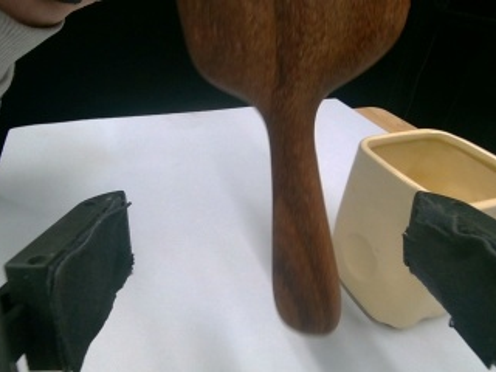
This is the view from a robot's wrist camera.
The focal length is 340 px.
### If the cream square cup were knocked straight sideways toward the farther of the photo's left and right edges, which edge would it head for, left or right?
Left

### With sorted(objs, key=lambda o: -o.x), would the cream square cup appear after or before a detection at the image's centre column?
Before

